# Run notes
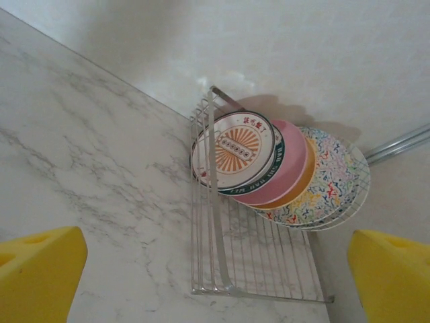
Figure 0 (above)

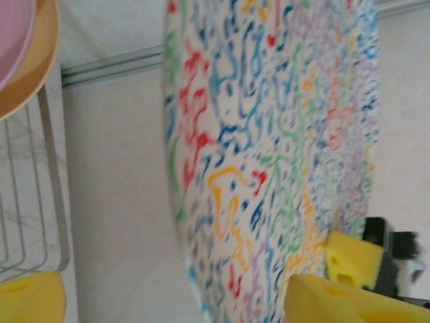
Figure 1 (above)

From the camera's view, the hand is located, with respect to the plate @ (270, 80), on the left.
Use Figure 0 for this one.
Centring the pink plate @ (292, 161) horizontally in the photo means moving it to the left.
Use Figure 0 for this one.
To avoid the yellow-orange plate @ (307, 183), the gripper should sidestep left.
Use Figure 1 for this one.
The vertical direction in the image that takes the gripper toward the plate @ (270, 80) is up.
